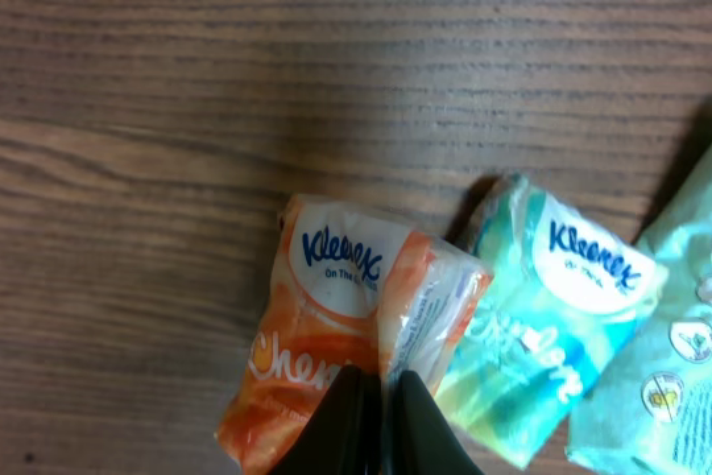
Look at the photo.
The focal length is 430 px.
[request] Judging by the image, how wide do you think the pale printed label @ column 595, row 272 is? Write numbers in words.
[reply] two centimetres
